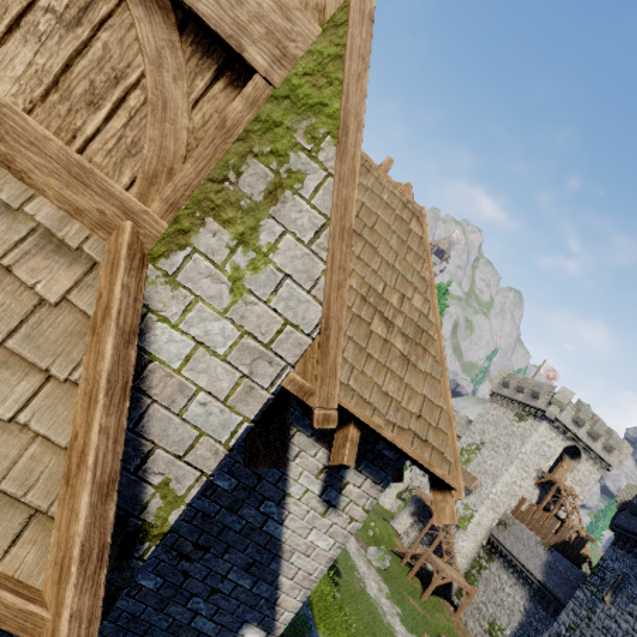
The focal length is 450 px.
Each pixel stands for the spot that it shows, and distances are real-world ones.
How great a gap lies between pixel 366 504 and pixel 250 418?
13.5 feet

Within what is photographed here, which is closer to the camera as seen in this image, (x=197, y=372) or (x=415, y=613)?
(x=197, y=372)

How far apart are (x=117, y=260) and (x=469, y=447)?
53383 mm

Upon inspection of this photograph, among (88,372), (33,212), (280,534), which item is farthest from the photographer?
(280,534)

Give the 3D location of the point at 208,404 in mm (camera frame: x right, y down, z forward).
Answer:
(-577, 464, 2386)

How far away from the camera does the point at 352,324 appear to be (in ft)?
18.8

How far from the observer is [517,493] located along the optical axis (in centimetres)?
4321

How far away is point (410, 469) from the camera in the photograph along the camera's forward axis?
200 ft

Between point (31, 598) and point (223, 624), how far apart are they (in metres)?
5.02

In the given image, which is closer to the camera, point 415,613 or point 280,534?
point 280,534

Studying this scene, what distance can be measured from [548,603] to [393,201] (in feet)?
120

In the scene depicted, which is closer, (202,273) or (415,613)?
(202,273)

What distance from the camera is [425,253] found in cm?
703

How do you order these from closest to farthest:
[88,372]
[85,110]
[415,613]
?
1. [88,372]
2. [85,110]
3. [415,613]

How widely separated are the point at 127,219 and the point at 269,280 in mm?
729

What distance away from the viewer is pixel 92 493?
1.72 metres

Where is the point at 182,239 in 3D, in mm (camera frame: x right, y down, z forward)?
(-668, -383, 2314)

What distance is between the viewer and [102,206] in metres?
2.23

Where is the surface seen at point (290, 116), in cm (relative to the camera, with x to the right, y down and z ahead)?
(-14, -101, 239)

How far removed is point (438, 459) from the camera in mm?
5599

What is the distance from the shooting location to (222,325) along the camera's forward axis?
2.38 metres

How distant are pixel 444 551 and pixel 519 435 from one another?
13979 mm

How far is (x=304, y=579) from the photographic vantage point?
5.78 meters
